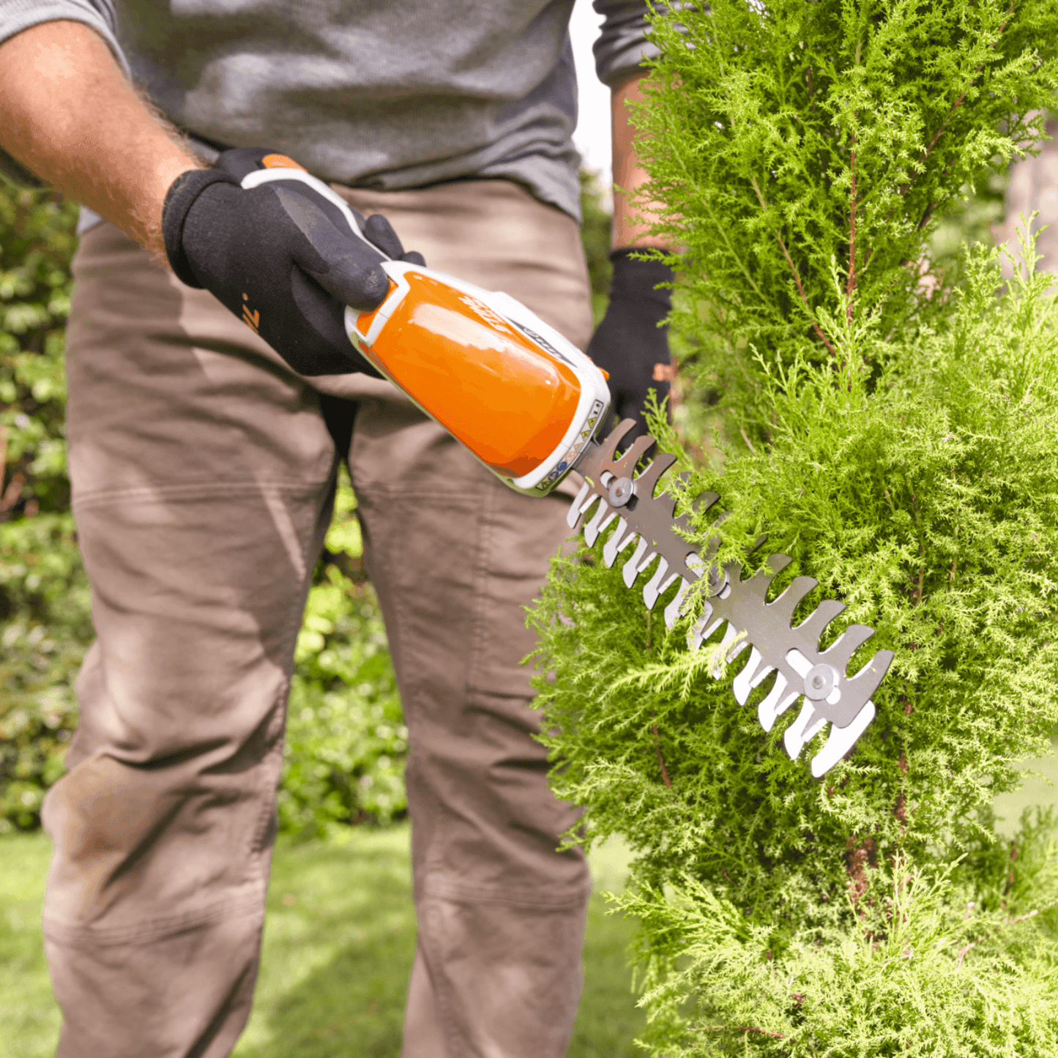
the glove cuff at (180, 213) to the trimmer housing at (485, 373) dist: 8.7 inches
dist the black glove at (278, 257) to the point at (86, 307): 10.5 inches
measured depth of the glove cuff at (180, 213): 32.1 inches
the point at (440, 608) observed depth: 39.6 inches
